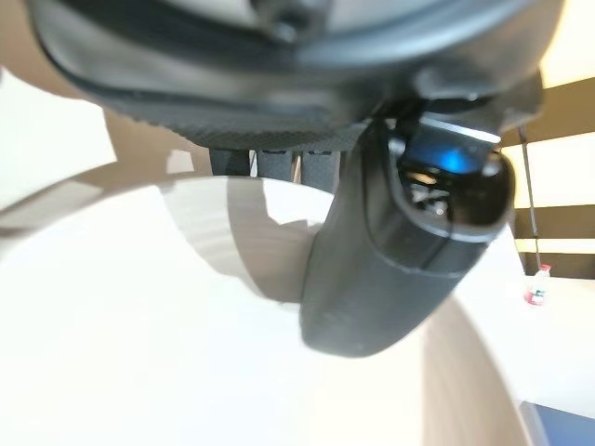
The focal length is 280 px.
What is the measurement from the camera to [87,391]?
93 millimetres

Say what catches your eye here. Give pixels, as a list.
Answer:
- cream plate [139, 344]

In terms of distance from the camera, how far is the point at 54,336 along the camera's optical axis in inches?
3.67

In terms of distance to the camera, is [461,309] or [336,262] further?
[461,309]

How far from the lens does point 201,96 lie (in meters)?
0.051

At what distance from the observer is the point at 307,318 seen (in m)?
0.097

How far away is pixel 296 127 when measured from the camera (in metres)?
0.062

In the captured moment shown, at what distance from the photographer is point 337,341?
9.4cm

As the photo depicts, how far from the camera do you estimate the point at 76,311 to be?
0.099 m

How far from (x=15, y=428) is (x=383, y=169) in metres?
0.127

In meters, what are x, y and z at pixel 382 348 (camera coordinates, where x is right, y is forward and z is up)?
(0.023, 0.091, -0.036)

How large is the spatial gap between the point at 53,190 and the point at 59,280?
0.056 metres

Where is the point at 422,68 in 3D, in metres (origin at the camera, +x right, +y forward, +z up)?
(0.019, 0.047, 0.028)

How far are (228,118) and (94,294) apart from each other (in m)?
0.087

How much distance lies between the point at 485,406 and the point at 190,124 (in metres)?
0.141

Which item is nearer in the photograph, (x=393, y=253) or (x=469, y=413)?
(x=393, y=253)

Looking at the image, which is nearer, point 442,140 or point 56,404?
point 442,140

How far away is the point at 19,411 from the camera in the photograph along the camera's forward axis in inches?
3.24
